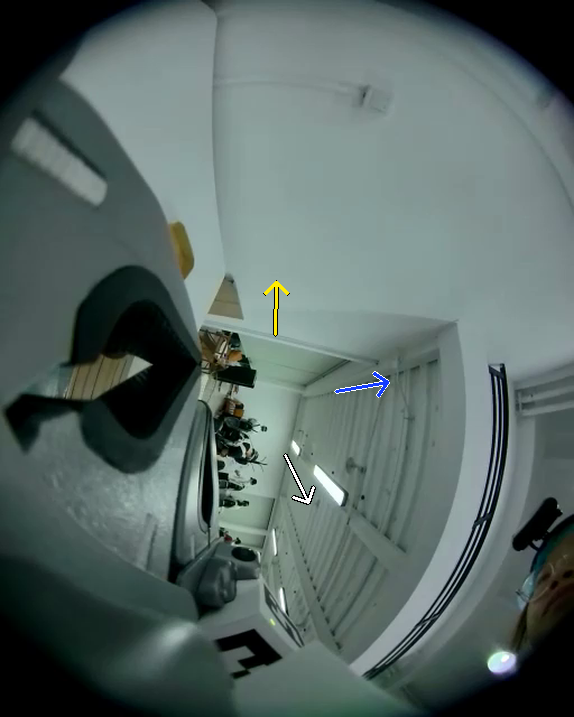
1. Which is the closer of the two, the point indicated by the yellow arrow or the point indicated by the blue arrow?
the point indicated by the yellow arrow
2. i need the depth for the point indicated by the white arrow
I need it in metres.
2.78 metres
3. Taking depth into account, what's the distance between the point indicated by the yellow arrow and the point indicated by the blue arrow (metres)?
1.73 metres
